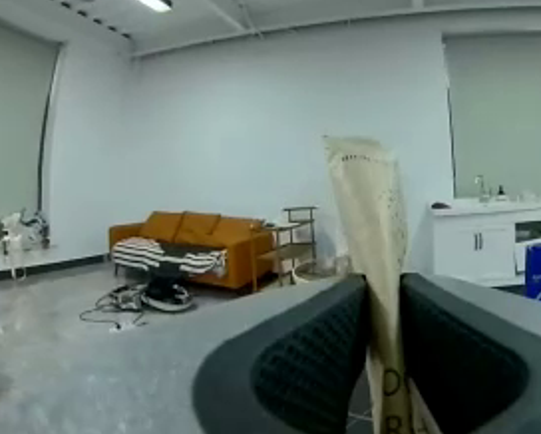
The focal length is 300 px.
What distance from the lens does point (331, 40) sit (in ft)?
9.345

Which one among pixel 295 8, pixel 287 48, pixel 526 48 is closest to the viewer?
pixel 526 48

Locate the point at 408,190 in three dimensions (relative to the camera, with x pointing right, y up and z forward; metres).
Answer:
(1.297, 0.215, 2.669)

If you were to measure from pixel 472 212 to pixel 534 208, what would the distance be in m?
0.525

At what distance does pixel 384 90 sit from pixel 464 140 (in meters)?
0.966

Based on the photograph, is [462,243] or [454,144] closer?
[462,243]

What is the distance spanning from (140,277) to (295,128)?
7.925 ft

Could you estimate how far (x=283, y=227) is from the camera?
2550mm

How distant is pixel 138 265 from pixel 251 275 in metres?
1.262

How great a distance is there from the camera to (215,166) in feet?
12.002

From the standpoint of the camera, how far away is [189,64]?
147.74 inches

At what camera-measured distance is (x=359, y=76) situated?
2757mm

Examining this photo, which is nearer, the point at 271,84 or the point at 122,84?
the point at 271,84

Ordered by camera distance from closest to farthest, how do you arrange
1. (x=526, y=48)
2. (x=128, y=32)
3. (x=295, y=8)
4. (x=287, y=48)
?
(x=526, y=48) → (x=295, y=8) → (x=287, y=48) → (x=128, y=32)

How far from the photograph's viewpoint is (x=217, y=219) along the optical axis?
3.490 metres

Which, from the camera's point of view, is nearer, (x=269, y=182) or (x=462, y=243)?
(x=462, y=243)

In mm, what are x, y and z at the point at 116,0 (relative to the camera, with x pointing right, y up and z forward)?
(-1946, 2232, 2905)

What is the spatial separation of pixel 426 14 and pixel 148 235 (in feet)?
13.290

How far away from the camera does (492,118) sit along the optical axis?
2.233 m

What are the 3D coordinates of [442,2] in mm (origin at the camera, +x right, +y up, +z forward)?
(1561, 2045, 2050)

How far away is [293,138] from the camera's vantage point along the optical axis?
3171mm

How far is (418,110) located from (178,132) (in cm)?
295.3

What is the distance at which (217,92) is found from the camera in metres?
3.571
